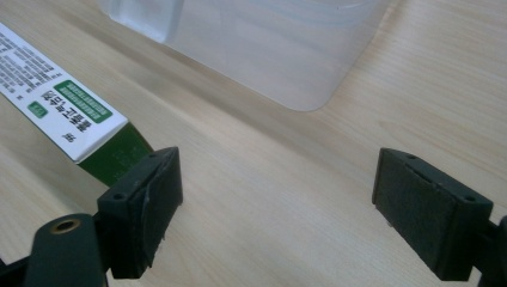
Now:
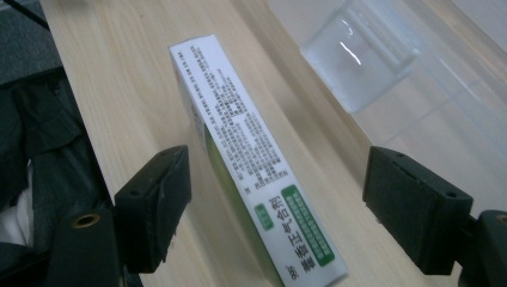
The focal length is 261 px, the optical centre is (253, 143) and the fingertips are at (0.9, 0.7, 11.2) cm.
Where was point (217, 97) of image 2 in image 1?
out of view
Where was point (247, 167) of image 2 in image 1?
[17, 81]
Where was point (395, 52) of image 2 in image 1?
out of view
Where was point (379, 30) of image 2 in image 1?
out of view
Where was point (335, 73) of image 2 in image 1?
[145, 21]
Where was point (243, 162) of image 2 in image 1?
[13, 79]
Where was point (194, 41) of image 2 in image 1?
out of view
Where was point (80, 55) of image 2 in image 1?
out of view
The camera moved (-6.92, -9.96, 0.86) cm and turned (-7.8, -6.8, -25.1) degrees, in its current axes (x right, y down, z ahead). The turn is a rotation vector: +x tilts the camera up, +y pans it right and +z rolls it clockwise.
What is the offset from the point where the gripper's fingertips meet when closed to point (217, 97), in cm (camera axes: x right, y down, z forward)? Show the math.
In image 1: out of view, so can't triangulate
Estimated depth: about 13.2 cm
Right of the camera = (x - centre x) * depth / focal length = (217 - 253) * 13.2 / 261 = -1.8 cm
Down from the camera = (y - centre y) * depth / focal length = (97 - 143) * 13.2 / 261 = -2.3 cm
Offset = (right, down, depth) - fingertips = (-1.8, -2.3, 13.2) - (0.9, 0.7, 11.2) = (-2.7, -3.0, 2.0) cm
Would the fingertips close on that exact spot? no
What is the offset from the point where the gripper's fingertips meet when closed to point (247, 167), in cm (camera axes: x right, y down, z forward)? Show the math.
In image 1: (17, 81)
Lens distortion: small
With the camera's turn undone = (17, 81) rotated by (7.8, 6.8, 25.1) degrees = (107, -37)
Disparity in y = -37 - 167 = -204 px
Pixels from centre = -37 - 143 = -180 px
Depth = (focal length * move down - pixels from centre * move ahead) / disparity = (261 * (-9.96) - (-180) * 0.86) / (-204) = (-2599.56 - (-154.8)) / (-204) = -2444.76 / (-204) = 12.0 cm
Right of the camera = (x - centre x) * depth / focal length = (247 - 253) * 12.0 / 261 = -0.3 cm
Down from the camera = (y - centre y) * depth / focal length = (167 - 143) * 12.0 / 261 = 1.1 cm
Offset = (right, down, depth) - fingertips = (-0.3, 1.1, 12.0) - (0.9, 0.7, 11.2) = (-1.2, 0.4, 0.8) cm
Would the fingertips close on that exact spot? maybe
